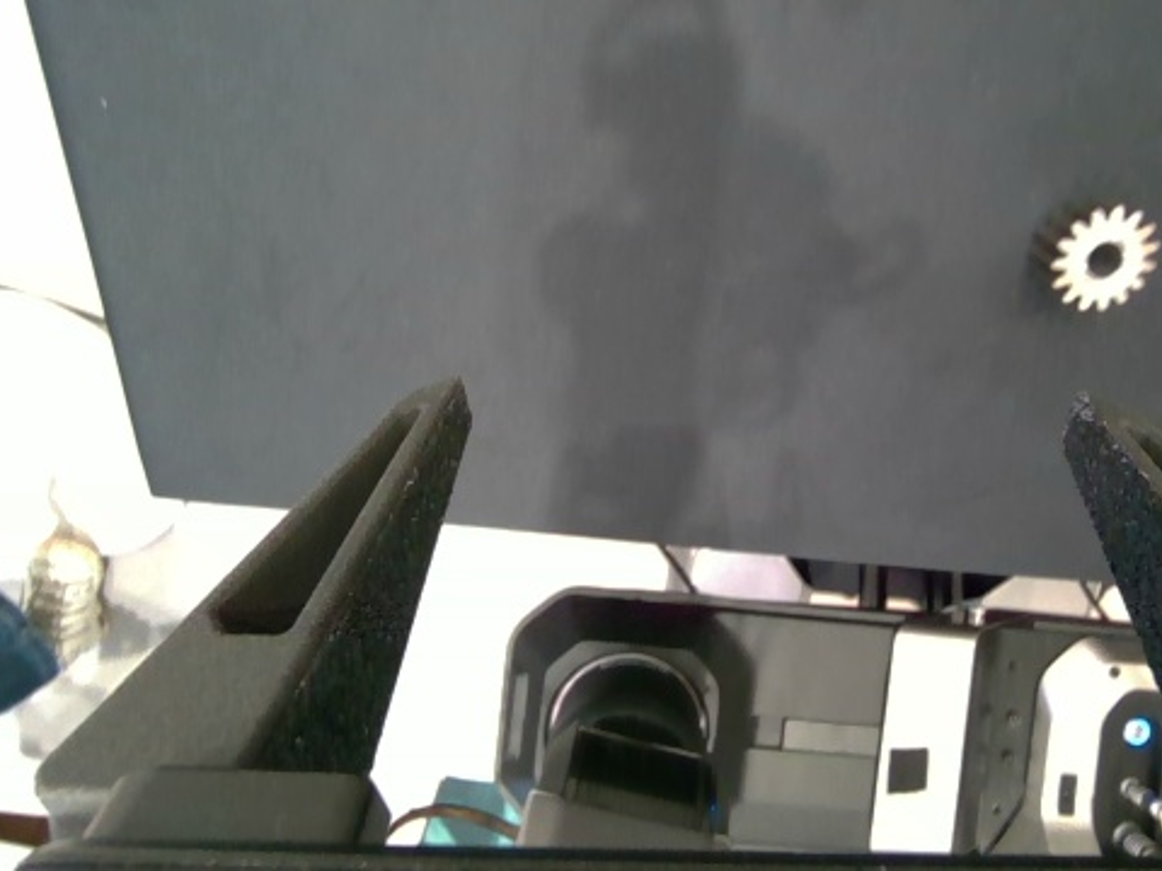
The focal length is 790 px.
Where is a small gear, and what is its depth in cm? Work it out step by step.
Position in the image: (1097, 245)
Opposite edges: (1053, 276), (1153, 239)
Apparent size = √((1153 - 1053)² + (276 - 239)²) = 107 px
Real size ≈ 4.3 cm
Distance from the camera = focal length · real size / apparent size = 790 · 4.3 / 107 = 31.7 cm
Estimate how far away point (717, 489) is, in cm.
38.9
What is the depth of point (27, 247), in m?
1.124
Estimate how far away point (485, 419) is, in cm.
37.1
